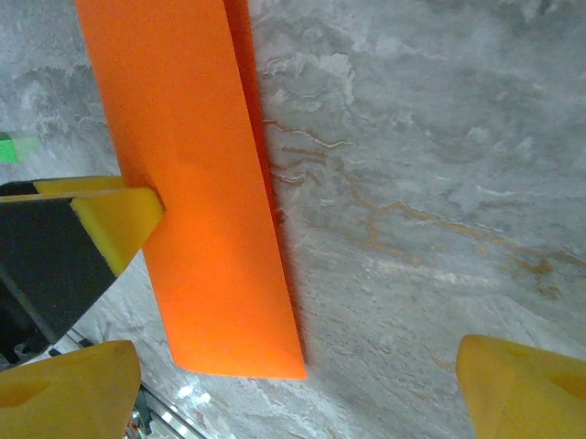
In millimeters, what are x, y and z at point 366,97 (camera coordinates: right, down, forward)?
(23, -40, 115)

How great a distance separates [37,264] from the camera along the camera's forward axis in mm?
131

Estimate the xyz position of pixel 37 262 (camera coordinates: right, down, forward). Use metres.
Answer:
(-0.095, 0.016, 0.131)

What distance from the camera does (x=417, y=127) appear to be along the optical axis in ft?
0.350

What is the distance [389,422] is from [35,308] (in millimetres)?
150

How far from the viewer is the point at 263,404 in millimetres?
223

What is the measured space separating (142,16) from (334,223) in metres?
0.121

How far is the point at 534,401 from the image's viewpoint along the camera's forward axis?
0.216ft

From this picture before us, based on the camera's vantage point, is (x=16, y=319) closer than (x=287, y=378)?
Yes

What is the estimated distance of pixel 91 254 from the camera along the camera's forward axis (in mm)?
139

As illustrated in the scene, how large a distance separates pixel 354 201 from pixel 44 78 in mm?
325

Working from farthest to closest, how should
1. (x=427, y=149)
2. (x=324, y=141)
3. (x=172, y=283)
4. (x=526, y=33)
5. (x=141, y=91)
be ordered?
1. (x=172, y=283)
2. (x=141, y=91)
3. (x=324, y=141)
4. (x=427, y=149)
5. (x=526, y=33)

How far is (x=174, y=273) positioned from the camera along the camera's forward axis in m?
0.191

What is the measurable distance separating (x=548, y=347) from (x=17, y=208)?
0.176 meters

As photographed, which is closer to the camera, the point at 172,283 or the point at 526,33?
the point at 526,33

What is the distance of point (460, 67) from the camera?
0.310 feet

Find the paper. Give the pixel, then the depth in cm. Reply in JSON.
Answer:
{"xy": [192, 201], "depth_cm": 16.8}

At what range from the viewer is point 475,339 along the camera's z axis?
0.283ft
